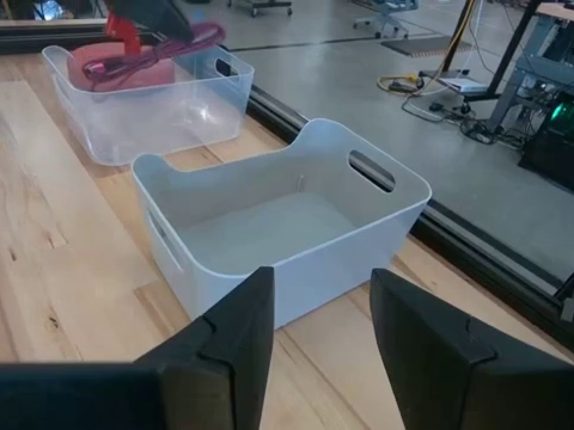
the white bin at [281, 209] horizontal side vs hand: Left.
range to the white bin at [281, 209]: 381 mm.
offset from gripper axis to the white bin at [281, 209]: Left: 16 mm / down: 72 mm.
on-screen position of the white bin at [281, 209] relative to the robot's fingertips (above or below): Above.
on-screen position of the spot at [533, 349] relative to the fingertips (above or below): Below.
